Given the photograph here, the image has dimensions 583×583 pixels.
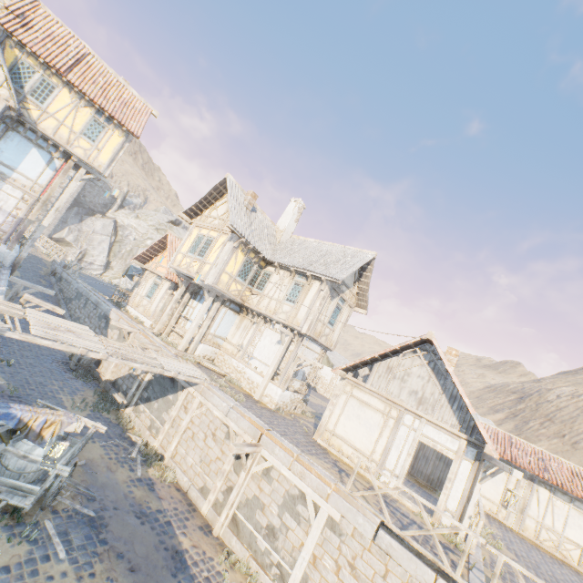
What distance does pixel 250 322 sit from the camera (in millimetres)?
17344

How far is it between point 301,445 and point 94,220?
5306 centimetres

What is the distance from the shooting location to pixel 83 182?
44938mm

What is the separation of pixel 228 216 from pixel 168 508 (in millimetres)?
13178

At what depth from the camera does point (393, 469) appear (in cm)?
1093

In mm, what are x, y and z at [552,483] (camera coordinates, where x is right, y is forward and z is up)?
(12968, 14484, -9528)

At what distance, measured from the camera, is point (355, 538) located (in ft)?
25.4

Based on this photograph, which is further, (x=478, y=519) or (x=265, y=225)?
(x=265, y=225)

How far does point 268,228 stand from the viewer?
1906 centimetres

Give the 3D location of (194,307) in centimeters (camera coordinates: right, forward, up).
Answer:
(-595, 1788, -98)

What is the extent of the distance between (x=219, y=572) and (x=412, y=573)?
16.8 ft

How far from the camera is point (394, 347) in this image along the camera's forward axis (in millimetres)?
11734

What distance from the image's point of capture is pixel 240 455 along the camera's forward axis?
9305mm

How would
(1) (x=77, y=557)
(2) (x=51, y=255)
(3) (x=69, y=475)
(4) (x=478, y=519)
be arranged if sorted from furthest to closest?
(2) (x=51, y=255) → (4) (x=478, y=519) → (3) (x=69, y=475) → (1) (x=77, y=557)

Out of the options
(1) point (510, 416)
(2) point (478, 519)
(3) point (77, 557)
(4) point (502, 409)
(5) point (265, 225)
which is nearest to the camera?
(3) point (77, 557)

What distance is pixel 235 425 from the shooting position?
10.7 metres

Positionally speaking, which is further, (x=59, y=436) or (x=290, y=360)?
(x=290, y=360)

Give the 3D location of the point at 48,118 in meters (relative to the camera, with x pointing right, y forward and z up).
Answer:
(-12.54, 15.05, 8.92)

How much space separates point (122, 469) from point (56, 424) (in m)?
5.75

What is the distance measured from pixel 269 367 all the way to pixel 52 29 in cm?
2117

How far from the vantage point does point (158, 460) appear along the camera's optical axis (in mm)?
11516

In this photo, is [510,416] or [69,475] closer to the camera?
[69,475]

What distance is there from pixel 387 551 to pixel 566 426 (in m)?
59.9
